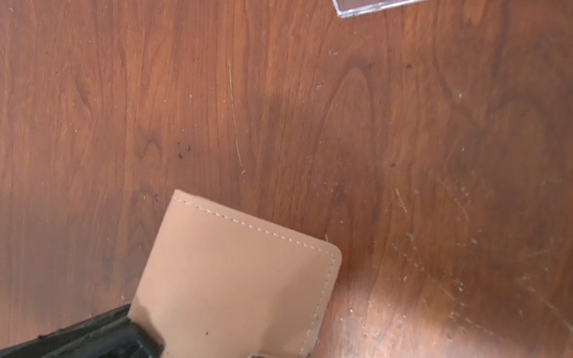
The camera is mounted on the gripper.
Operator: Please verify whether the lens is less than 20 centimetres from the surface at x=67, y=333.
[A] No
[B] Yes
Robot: B
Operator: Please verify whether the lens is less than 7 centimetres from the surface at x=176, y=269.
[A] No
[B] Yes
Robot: A
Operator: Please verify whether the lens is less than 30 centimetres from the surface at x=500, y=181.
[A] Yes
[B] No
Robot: A
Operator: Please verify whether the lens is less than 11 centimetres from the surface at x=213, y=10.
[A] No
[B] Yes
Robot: A
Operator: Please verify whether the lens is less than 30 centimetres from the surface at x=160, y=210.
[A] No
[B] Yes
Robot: B
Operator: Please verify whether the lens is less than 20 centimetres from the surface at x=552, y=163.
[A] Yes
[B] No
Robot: A
